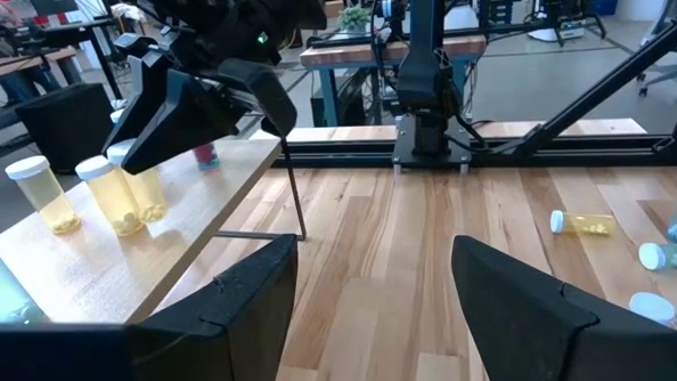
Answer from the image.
Of the surface at (498, 144) and the surface at (154, 168), the one with the larger depth is the surface at (498, 144).
The camera sees the surface at (593, 95) at a depth of 19 inches.
The surface at (548, 148) appears at a camera distance of 23 inches.
In this image, the depth of the surface at (613, 48) is roughly 145 inches.
The distance separating the surface at (593, 95) and the surface at (498, 144) is roughly 6 inches.
Relative to the camera, the surface at (529, 144) sits at a depth of 22 inches.
Measured in 3D, the distance from the surface at (154, 168) to the surface at (529, 144) is 20 inches.
From the lens, the surface at (302, 318) is about 15 inches away.
